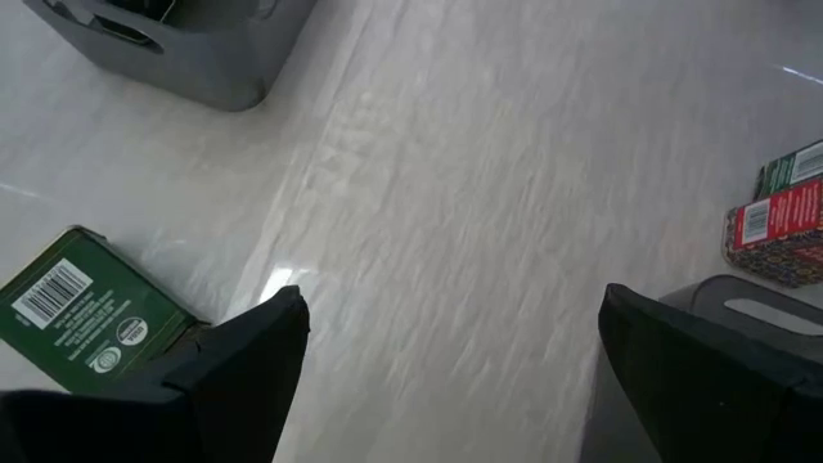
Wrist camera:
distance gripper fingertips→the green jar at <84, 309> (millimeters)? No need to be exact. Approximately 206 mm.
